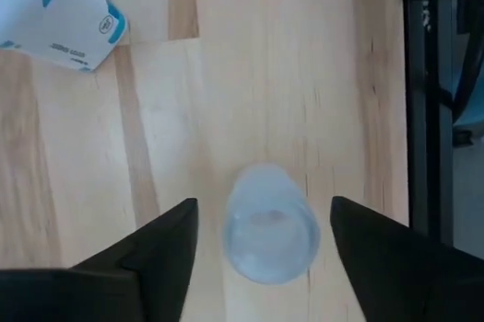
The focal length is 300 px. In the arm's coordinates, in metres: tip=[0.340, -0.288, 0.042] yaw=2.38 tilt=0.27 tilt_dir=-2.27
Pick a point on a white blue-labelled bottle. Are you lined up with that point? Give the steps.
White blue-labelled bottle: at (50, 28)
Spot straight below the gripper: (258, 190)
Gap right in the image ≈ -0.075 m
Gap up in the image ≈ 0.065 m
Image right, in the arm's axes = (cos(yaw), sin(yaw)) = (cos(2.38), sin(2.38)) = (-0.724, 0.690)
Image up, in the arm's axes = (-sin(yaw), cos(yaw)) = (-0.690, -0.724)
Move = gap right × image right + gap up × image up = -0.075 × (-0.724, 0.690) + 0.065 × (-0.690, -0.724) = (0.009, -0.099) m
Target = tip + move = (0.340, -0.288) + (0.009, -0.099) = (0.349, -0.387) m
Length of the move = √(0.009² + (-0.099)²) = 0.099 m
Lined up (within 0.02 m)? 0.099 ≥ 0.02, so no
